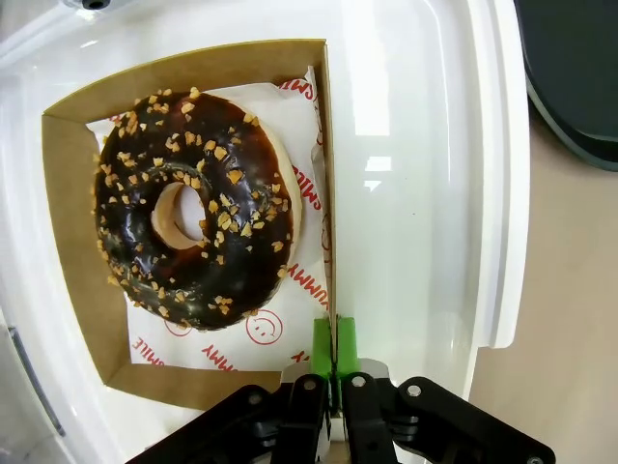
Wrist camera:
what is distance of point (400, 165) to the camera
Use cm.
approx. 13.4 centimetres
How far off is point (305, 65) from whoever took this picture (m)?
approx. 0.115 metres
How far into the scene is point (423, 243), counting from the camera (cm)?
approx. 14.3 centimetres
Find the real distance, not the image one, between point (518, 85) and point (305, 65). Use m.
approx. 0.077 metres
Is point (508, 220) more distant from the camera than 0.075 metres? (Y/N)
Y
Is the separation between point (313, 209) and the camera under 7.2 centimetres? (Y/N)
N
